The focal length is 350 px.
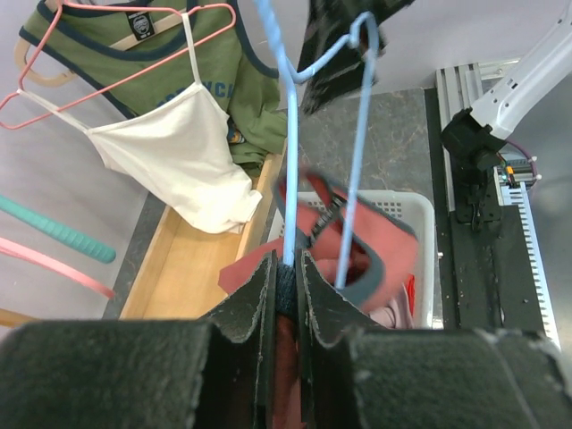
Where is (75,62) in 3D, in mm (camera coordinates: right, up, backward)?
(-361, 256, -579)

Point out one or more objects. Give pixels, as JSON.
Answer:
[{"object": "hanger", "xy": [292, 134]}]

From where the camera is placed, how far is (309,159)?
811 millimetres

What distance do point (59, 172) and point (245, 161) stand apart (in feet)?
1.254

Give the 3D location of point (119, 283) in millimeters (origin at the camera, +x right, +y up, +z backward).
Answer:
(-399, -159, -808)

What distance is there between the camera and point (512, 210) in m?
0.603

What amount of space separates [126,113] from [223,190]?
0.242 meters

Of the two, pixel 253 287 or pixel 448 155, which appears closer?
pixel 253 287

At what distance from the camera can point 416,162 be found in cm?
71.6

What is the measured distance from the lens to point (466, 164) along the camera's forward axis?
0.563m

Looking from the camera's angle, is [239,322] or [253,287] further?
[253,287]

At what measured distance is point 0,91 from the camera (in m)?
0.618

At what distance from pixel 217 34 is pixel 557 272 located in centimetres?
65.6

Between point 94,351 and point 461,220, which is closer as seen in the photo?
point 94,351

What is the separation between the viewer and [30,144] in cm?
66.2

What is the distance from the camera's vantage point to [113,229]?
83.6cm

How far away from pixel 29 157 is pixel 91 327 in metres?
0.798

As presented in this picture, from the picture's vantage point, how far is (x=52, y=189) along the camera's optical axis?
0.699 m
